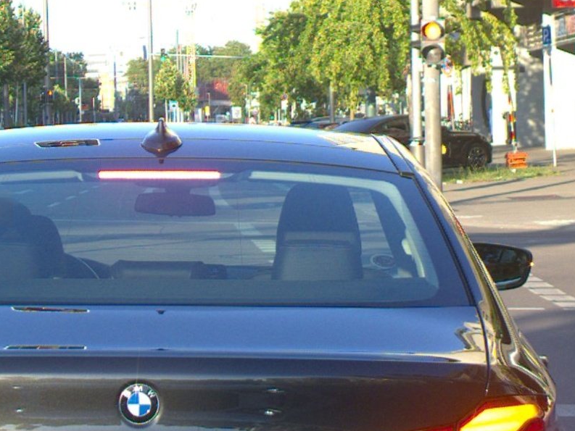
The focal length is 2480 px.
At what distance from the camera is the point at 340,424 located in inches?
178

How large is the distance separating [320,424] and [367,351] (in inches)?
12.7

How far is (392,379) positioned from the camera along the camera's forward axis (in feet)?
15.1

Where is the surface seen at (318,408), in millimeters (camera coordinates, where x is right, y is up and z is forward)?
(55, -343, 4485)

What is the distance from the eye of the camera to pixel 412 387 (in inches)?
181

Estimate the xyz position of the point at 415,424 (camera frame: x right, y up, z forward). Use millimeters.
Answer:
(230, -377, 4544)

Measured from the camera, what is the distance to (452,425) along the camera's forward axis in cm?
454

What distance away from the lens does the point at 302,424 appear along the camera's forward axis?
4521mm

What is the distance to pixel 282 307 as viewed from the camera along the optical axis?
5.19 m

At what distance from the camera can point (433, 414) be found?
4514mm

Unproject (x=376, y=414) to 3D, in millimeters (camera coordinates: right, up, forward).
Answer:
(161, -357, 4520)

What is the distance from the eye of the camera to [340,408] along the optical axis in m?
4.55

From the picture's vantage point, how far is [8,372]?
4.46 metres
